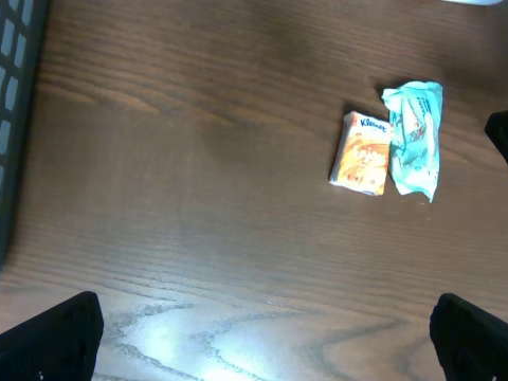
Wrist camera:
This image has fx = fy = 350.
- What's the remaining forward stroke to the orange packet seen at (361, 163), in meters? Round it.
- About 0.24 meters, forward only.
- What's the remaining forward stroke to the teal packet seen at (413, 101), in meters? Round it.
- About 0.27 meters, forward only.
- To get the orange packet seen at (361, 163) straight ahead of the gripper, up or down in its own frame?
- It's down.
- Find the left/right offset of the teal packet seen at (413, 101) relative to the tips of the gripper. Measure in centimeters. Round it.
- 14 centimeters right or so.
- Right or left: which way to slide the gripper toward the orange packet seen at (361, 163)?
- Right!
